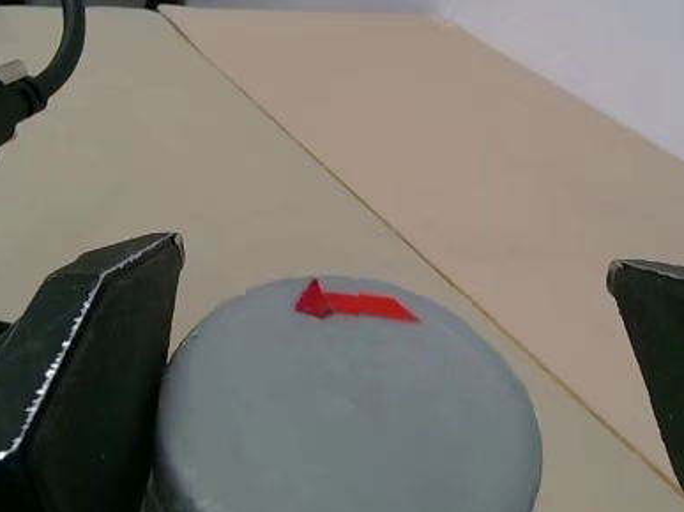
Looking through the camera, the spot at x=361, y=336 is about 0.08 m away.
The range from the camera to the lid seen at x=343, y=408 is 0.08 m.
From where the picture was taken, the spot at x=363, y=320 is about 0.09 m away.
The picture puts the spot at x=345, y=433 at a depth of 0.07 m.
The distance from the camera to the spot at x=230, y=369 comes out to 0.08 m.
